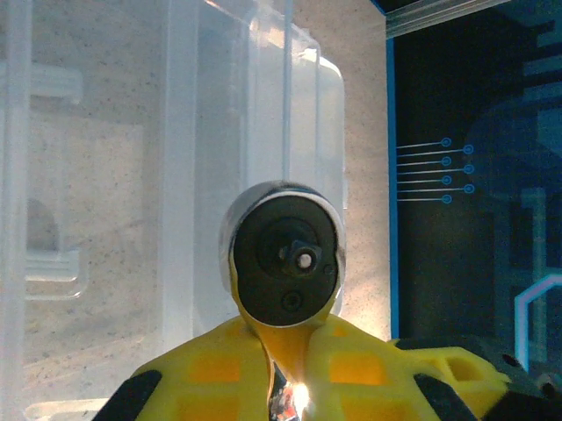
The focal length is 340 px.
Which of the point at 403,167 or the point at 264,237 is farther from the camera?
the point at 403,167

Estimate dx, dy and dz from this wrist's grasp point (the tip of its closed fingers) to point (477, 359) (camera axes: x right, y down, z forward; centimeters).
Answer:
(7.6, 2.4, 3.9)

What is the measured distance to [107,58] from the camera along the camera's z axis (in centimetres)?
23.7

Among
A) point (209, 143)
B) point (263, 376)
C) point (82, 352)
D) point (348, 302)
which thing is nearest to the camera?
point (263, 376)

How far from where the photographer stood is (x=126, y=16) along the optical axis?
0.248 metres

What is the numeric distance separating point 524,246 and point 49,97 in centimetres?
69.8

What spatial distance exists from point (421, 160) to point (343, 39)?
301 millimetres

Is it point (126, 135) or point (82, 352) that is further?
point (126, 135)

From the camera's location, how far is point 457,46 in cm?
64.1

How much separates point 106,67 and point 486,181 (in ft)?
2.078

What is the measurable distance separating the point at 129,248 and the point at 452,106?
638 millimetres

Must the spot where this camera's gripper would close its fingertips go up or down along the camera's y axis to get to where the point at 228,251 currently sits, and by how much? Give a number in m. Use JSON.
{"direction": "up", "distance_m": 0.026}

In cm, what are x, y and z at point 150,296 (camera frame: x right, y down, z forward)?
(-10.1, 6.6, 26.3)

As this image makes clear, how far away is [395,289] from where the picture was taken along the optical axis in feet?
2.357

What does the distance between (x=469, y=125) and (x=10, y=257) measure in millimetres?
699

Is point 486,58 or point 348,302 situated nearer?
point 348,302

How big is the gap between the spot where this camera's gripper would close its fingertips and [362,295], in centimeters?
50.2

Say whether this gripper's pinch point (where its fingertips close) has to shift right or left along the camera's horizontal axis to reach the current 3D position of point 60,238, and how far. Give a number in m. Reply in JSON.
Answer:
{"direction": "left", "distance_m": 0.141}

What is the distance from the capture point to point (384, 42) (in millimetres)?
649

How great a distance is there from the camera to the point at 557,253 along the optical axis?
1.854ft

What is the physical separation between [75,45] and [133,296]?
17.6cm

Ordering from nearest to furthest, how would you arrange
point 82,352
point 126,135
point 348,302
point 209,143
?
point 82,352, point 126,135, point 209,143, point 348,302

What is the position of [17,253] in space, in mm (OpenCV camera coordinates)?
(-153, 25, 196)

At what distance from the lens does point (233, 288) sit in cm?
7.0

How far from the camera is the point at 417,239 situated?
70.0 centimetres

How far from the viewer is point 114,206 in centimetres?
24.1

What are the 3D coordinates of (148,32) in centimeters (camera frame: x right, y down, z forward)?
(-10.2, -13.7, 26.2)
